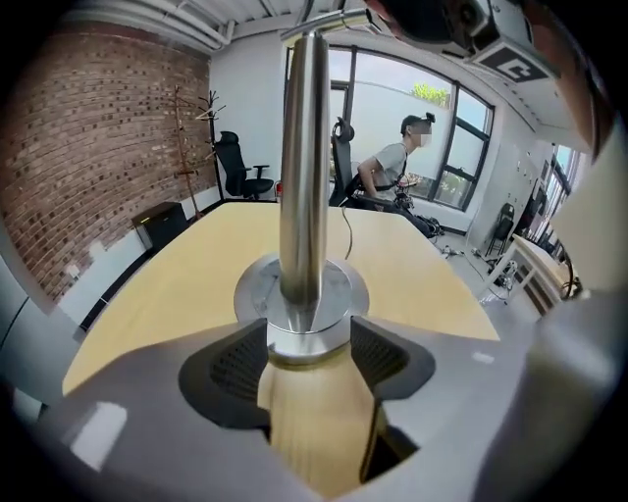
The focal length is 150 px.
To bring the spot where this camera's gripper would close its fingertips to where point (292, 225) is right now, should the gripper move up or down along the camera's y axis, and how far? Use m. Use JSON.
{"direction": "up", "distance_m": 0.070}

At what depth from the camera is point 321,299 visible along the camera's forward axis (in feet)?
0.47

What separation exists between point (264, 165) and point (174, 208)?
1.38 metres

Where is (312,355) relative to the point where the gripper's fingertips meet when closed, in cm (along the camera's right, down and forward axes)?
(-0.5, 3.5, -0.5)

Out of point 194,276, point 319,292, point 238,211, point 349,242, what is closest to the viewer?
point 319,292

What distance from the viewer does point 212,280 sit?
0.630 ft

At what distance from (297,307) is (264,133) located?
241.4cm

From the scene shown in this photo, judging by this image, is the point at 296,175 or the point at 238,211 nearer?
the point at 296,175

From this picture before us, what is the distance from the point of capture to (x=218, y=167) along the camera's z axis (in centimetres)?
186.6

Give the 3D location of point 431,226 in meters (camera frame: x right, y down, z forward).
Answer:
(1.557, -0.268, 1.551)

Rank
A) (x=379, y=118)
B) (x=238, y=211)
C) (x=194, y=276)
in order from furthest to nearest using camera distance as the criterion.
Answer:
(x=379, y=118) > (x=238, y=211) > (x=194, y=276)

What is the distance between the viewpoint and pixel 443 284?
199 mm

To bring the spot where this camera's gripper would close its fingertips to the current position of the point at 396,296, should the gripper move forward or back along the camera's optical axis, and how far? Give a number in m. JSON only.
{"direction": "forward", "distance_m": 0.074}

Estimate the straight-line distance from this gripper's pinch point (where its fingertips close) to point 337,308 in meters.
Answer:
0.03

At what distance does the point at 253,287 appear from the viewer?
150mm

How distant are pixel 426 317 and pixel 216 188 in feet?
9.62

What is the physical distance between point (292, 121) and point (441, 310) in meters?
0.28

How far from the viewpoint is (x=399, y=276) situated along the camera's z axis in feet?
0.71

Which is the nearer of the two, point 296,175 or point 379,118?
point 296,175

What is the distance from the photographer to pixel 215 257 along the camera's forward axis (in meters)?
0.23

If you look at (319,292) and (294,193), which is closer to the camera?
(294,193)

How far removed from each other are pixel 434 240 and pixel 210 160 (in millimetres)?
3706

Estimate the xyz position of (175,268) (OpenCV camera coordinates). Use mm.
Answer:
(-233, 35, 203)

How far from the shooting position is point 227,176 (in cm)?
162.5

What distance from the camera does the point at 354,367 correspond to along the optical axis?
0.12m

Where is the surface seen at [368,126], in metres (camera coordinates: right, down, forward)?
(0.868, -1.771, 1.704)
